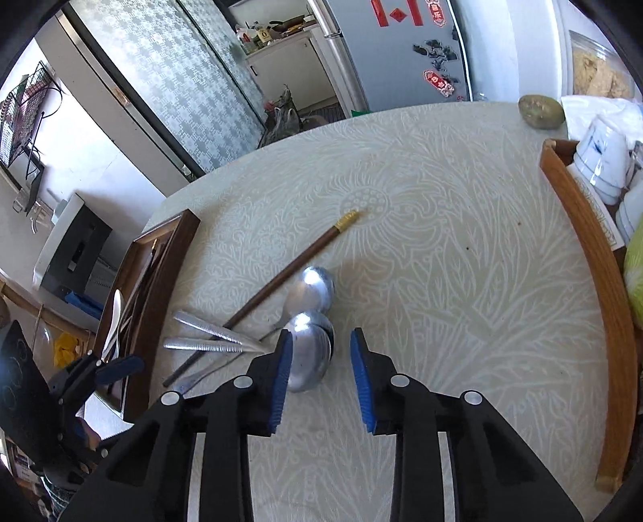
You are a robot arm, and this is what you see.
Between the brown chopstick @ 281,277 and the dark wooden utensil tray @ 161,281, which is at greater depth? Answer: the dark wooden utensil tray
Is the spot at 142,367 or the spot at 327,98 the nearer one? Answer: the spot at 142,367
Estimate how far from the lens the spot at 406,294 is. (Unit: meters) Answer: 0.155 m
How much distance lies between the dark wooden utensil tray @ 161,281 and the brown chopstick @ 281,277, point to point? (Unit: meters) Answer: 0.165 m
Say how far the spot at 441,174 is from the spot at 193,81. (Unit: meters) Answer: 1.351 m
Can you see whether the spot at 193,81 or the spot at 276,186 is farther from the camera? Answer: the spot at 193,81
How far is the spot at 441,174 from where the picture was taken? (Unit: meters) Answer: 0.194 m
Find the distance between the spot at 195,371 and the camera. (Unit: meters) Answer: 0.189 m
